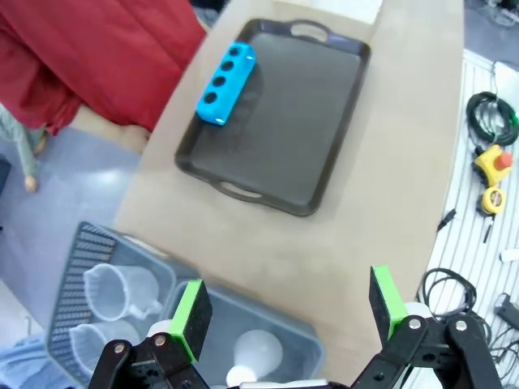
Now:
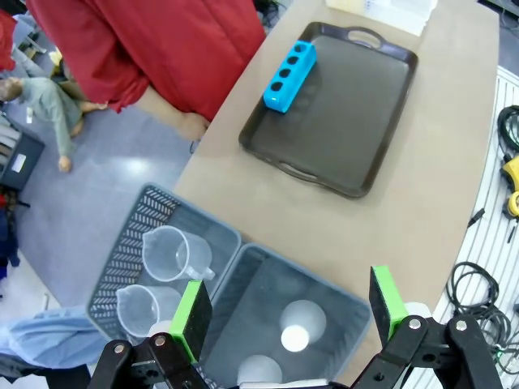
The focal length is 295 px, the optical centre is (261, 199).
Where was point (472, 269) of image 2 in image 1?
[445, 275]
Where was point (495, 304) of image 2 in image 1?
[473, 309]
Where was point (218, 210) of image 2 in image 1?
[161, 237]
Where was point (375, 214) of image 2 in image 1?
[327, 231]
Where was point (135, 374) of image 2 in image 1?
on the gripper
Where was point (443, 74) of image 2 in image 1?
[400, 64]
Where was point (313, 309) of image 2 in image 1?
[267, 338]
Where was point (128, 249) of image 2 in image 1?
[76, 286]
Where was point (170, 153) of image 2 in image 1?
[132, 164]
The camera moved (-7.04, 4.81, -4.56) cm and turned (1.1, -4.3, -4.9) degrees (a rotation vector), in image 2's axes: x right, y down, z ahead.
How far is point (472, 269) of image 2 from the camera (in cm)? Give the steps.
Match in image 1: (445, 275)
Lens distortion: too large to triangulate
Depth ≈ 56.7 cm
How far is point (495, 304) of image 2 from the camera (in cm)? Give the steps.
Match in image 1: (473, 309)
Lens distortion: too large to triangulate
Depth ≈ 53.1 cm
